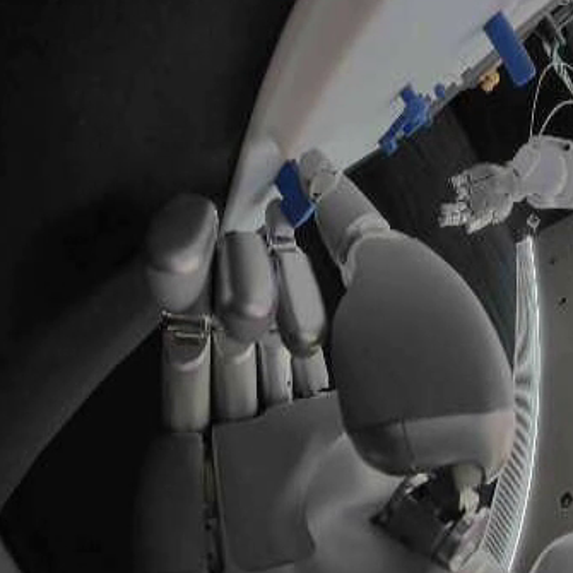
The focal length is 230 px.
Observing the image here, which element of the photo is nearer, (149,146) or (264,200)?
(149,146)

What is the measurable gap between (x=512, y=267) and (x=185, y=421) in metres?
2.832

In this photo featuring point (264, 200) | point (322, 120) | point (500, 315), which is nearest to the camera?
point (322, 120)

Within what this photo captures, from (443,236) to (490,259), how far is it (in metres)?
0.767

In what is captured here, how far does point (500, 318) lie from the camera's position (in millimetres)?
1338

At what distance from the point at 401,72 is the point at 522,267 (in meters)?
2.988

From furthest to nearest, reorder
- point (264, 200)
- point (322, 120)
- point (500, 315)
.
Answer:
1. point (500, 315)
2. point (264, 200)
3. point (322, 120)

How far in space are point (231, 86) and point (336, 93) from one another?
1.18 inches

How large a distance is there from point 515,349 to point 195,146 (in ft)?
8.227

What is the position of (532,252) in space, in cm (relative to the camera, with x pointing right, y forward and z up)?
(276.0, 163.7, 24.8)

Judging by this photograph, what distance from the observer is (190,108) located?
5.2 cm

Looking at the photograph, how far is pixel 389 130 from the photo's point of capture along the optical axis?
22.9 cm

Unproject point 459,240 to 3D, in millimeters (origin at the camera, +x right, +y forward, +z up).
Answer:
(1120, 1222, 228)

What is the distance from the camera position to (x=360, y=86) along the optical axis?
0.062 m

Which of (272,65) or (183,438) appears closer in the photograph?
(272,65)

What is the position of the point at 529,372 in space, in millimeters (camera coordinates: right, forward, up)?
(1987, 1204, -655)

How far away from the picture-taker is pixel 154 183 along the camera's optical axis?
0.066 metres

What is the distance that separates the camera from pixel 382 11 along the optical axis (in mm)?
31

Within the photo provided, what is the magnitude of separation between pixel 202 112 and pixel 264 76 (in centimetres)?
2.0

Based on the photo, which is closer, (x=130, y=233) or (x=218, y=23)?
(x=218, y=23)

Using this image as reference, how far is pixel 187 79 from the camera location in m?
0.043

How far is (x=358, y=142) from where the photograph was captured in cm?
19.6

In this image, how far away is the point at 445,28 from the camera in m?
0.051
